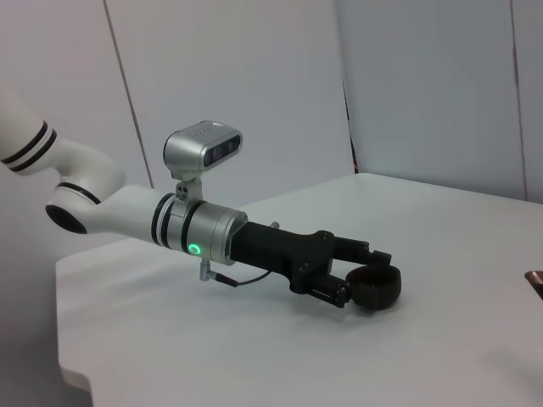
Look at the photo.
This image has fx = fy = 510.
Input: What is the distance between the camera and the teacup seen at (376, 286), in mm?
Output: I'd estimate 471 mm.
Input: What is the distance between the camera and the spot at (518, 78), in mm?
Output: I'd estimate 659 mm.
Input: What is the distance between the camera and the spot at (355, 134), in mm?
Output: I'd estimate 1002 mm.
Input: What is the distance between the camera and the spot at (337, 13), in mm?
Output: I'd estimate 946 mm.
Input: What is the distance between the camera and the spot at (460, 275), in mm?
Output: I'd estimate 515 mm.
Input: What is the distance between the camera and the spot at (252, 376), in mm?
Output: I'd estimate 406 mm.
